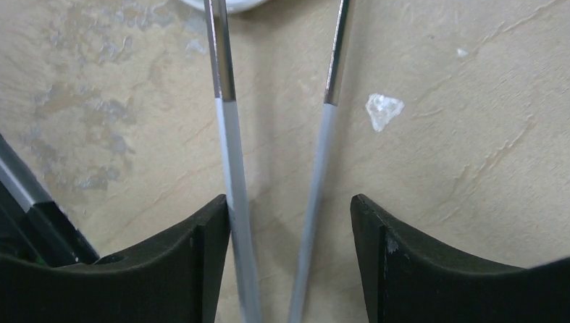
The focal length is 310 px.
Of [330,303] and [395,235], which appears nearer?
[395,235]

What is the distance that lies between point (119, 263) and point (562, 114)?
169 mm

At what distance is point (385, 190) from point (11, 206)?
0.784 feet

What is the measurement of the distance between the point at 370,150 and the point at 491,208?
0.06 meters

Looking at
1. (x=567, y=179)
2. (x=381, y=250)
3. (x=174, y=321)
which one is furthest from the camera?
(x=567, y=179)

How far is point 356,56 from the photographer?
150 millimetres

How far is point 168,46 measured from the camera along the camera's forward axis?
180 mm

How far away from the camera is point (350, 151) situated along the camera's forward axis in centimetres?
15.1

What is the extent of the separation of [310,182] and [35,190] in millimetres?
187

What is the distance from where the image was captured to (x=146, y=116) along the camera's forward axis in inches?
7.28

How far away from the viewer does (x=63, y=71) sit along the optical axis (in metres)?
0.20

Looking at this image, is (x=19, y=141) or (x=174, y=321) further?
(x=19, y=141)

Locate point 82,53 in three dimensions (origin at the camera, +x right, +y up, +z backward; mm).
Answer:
(-126, 67, -198)

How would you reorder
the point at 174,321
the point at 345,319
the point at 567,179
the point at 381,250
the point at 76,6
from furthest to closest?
1. the point at 76,6
2. the point at 345,319
3. the point at 567,179
4. the point at 381,250
5. the point at 174,321

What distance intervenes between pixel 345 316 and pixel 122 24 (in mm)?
207

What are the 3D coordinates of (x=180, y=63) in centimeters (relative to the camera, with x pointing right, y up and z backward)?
(-5.8, 5.5, -17.8)

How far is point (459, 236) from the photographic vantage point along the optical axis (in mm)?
138

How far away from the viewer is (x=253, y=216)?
6.56 inches

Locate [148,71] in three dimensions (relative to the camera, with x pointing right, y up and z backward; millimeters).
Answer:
(-79, 52, -184)

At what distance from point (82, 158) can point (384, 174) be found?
0.599ft

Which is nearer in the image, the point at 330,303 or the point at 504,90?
the point at 504,90

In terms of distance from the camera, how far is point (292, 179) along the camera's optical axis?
0.525 ft

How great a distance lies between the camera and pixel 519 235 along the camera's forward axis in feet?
0.43
